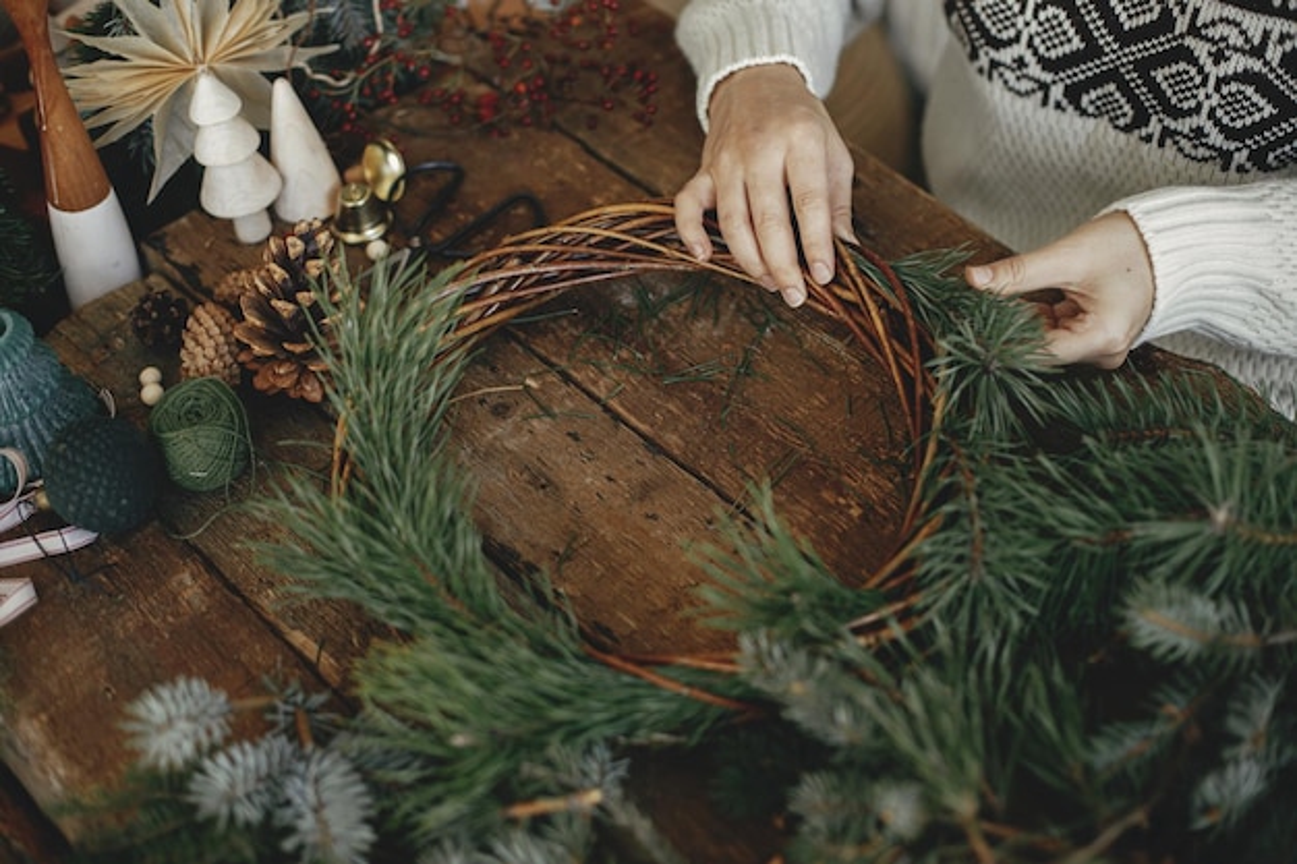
(1) Whats the length of the pine cone at <284, 313>
Report lengths in cm. Roughly is fine.
Solution: 10
